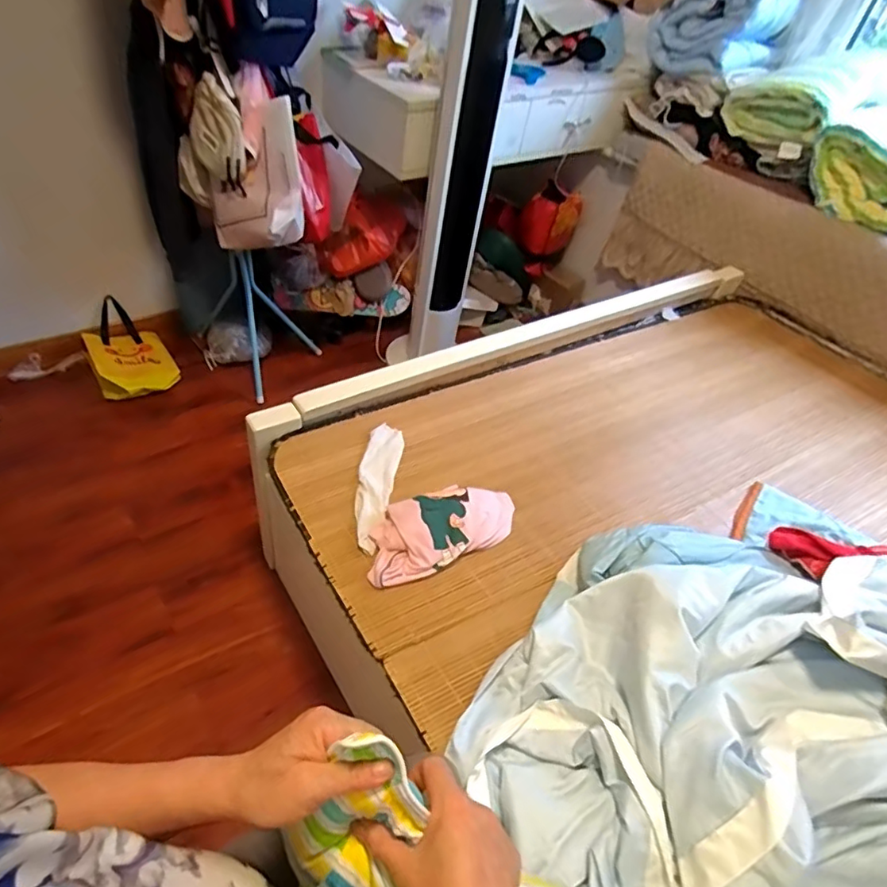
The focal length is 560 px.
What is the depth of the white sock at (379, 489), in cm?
104.2
